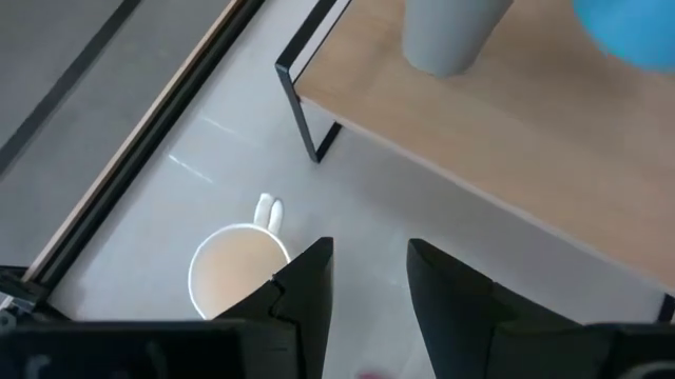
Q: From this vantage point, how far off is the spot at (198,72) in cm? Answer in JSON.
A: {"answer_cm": 42.1}
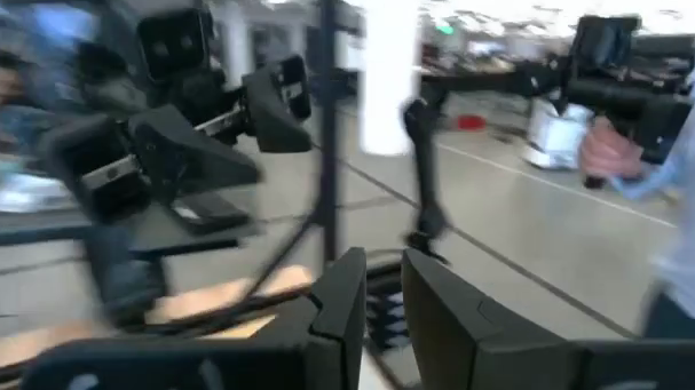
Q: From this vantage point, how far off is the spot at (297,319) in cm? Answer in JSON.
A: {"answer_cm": 6.4}
